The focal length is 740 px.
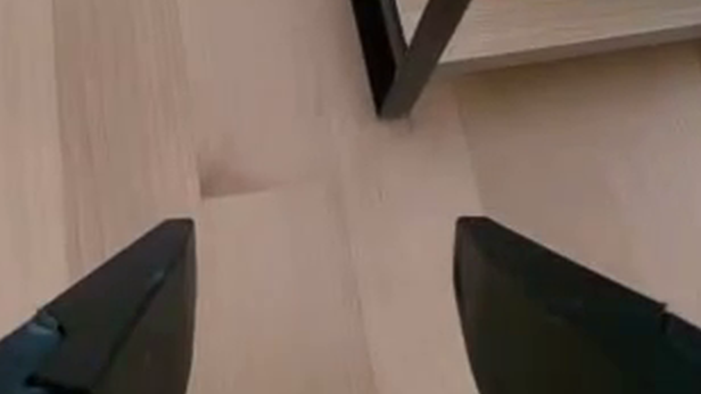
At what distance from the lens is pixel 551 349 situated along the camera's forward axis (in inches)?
3.30

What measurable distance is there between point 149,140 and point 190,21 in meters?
0.048

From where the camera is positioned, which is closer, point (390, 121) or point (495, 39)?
point (495, 39)

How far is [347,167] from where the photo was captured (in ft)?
0.851

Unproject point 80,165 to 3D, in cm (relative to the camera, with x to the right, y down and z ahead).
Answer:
(-9.3, -1.1, 24.6)

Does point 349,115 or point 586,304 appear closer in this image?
point 586,304

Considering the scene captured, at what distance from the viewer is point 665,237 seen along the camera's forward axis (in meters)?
0.269

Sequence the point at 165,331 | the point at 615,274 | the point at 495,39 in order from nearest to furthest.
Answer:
the point at 165,331, the point at 495,39, the point at 615,274

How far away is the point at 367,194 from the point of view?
0.258 meters

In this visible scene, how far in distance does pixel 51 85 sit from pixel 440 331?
158mm

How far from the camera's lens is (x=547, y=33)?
23.2 cm

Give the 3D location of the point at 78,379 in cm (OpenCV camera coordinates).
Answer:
(-2.2, 1.5, 6.0)

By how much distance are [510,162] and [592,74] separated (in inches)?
1.88

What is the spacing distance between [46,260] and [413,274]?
122 millimetres

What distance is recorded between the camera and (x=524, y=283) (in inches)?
3.44

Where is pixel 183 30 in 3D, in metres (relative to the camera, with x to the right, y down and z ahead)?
(-0.061, -0.061, 0.262)

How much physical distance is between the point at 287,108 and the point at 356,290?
0.067 m

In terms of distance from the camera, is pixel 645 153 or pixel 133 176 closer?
pixel 133 176

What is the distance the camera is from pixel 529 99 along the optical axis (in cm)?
27.5

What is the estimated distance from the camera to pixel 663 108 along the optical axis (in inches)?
11.03

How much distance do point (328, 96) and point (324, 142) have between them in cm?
1.7

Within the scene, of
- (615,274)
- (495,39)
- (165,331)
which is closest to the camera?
(165,331)

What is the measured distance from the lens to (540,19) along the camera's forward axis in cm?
23.3
